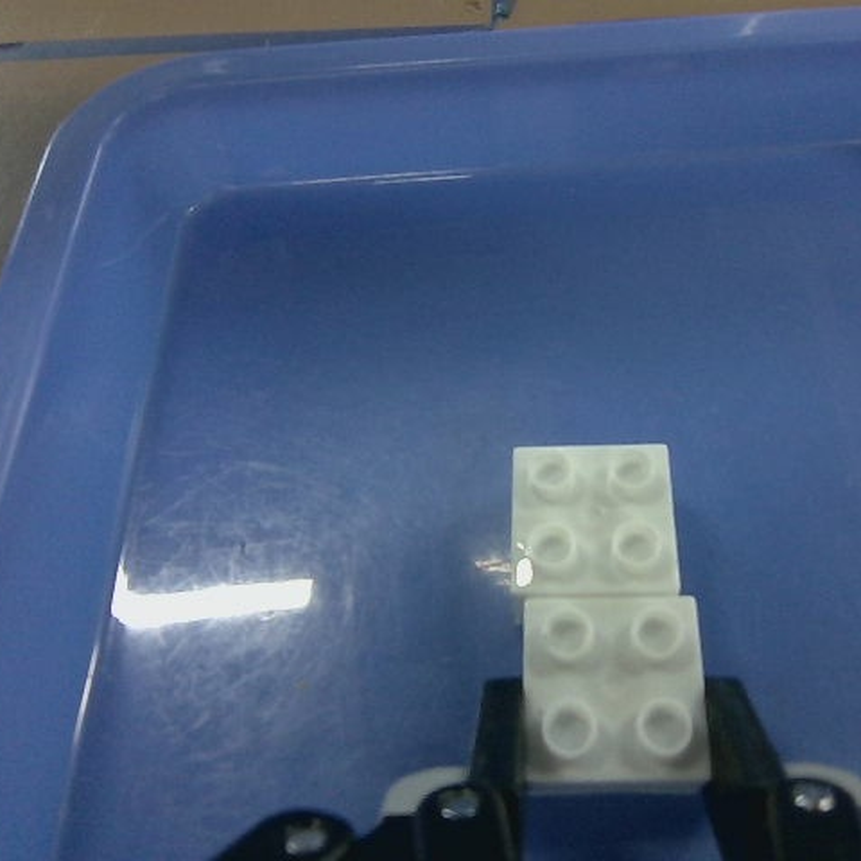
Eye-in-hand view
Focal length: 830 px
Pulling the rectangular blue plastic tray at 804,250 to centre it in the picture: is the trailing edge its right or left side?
Right
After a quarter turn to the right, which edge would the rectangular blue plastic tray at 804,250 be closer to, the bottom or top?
Bottom
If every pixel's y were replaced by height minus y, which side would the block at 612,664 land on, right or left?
Right
